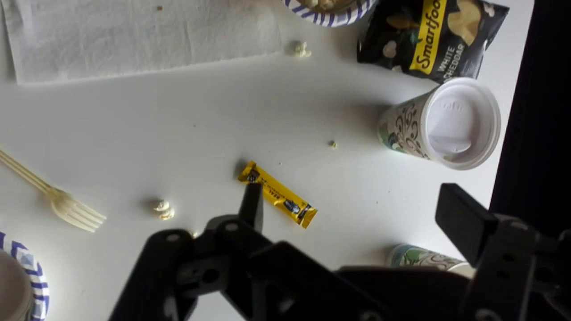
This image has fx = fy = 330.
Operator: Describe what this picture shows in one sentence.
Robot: A black robotic gripper is over a white table holding a yellow-wrapped stick, patterned cups, a Smartfood popcorn bag, a pale fork, a napkin, patterned dishes and scattered bits of popcorn.
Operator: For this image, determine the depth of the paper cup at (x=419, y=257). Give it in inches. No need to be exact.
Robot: 16 in
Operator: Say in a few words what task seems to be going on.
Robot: Clearing a messy snack table, it seems.
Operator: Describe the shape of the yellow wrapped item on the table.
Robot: It is a long, narrow stick.
